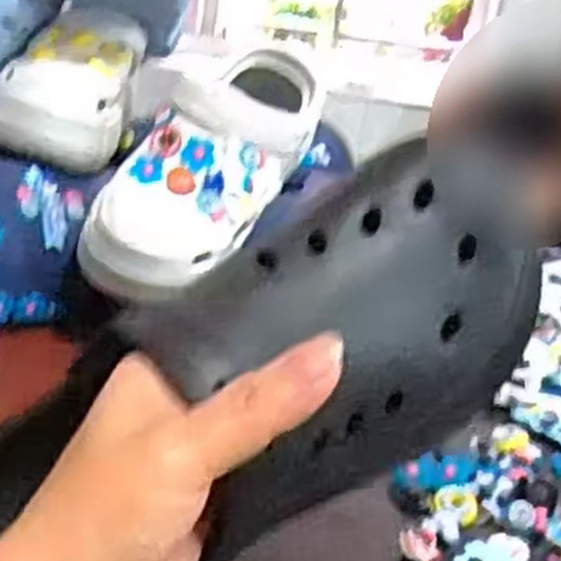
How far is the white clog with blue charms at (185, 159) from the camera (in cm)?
66.9
